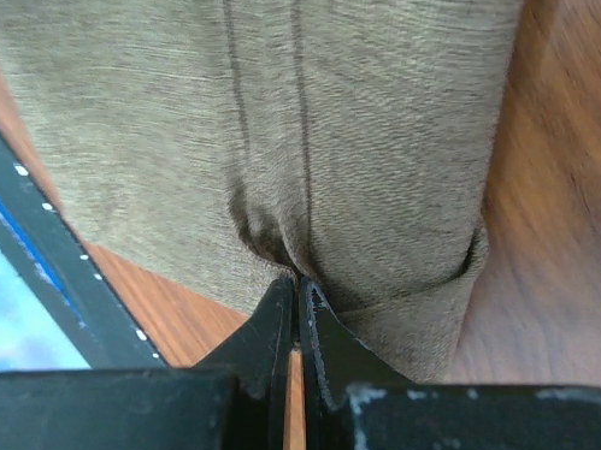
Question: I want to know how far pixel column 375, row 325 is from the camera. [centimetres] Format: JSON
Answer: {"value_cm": 13.1}

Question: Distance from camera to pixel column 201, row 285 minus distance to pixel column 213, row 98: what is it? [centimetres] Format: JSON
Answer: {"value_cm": 4.9}

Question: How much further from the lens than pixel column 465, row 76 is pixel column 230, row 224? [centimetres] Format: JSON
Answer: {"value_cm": 6.3}

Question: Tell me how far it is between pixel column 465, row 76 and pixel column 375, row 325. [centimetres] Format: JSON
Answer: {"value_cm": 6.9}

